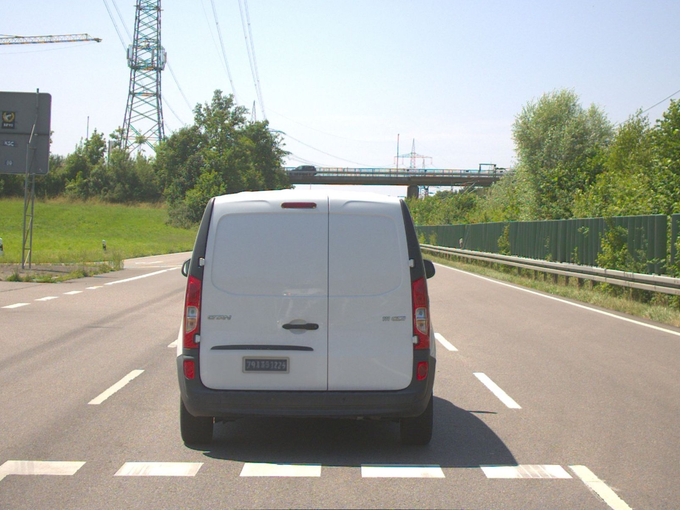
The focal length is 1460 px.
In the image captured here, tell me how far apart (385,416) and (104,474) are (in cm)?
181

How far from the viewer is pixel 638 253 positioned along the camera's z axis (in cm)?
3230

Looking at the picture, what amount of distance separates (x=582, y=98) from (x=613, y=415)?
49433 mm

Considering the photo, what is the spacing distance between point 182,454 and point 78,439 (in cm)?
100

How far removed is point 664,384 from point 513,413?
316cm

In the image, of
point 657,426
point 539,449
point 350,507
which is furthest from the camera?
point 657,426

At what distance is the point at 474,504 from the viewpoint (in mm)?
8154

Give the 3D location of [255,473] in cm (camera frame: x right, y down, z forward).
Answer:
(-52, 134, 903)

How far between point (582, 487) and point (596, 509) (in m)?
0.75

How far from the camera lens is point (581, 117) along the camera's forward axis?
196 ft

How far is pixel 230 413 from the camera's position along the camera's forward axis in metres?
9.45

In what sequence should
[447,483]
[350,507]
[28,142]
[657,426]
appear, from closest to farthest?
[350,507], [447,483], [657,426], [28,142]

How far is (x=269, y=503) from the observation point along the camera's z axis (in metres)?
8.08

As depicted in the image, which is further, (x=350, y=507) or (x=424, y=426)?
(x=424, y=426)

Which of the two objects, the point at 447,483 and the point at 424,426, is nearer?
the point at 447,483

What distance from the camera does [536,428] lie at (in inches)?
442

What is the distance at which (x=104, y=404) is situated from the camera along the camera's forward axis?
12.3 metres

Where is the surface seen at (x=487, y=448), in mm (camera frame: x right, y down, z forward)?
(1008, 1312, 9967)

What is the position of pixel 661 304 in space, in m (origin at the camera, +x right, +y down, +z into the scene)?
(6.25, 0.96, 28.37)

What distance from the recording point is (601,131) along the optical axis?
198 ft

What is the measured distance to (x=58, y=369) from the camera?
1539 centimetres

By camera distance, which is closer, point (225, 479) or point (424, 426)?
point (225, 479)

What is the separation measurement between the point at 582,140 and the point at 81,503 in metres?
51.8
